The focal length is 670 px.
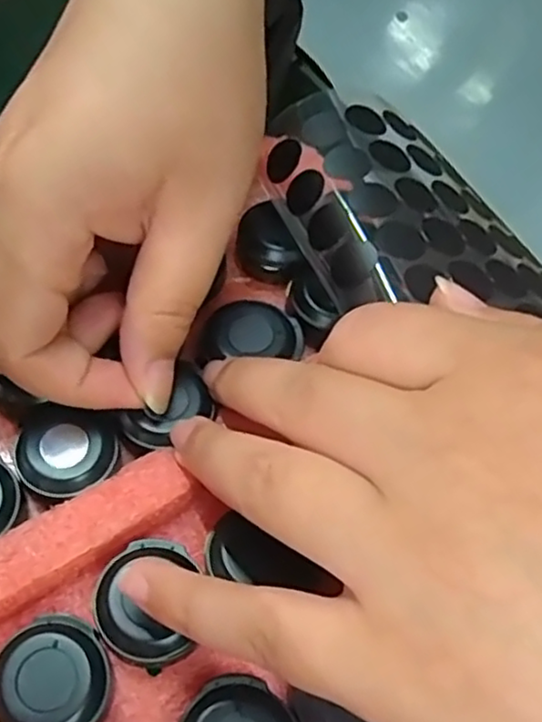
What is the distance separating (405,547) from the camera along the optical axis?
121 millimetres

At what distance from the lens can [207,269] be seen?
0.181 metres

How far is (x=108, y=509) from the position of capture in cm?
17.3

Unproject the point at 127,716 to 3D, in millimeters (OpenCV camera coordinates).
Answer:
(-36, 88, 155)

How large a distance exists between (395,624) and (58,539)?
9.1cm

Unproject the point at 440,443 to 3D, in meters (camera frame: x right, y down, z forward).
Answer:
(0.030, 0.016, 0.128)

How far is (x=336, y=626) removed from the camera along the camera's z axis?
12.5cm

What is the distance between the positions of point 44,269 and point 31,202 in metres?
0.015

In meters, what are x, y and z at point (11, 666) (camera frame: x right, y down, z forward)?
(-0.062, 0.073, 0.147)

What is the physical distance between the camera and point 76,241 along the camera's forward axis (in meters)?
0.159

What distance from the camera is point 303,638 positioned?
0.410 ft

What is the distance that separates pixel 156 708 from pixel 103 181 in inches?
5.03

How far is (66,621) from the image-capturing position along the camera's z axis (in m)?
0.158

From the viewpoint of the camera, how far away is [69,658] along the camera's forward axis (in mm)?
150

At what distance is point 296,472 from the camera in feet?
0.455
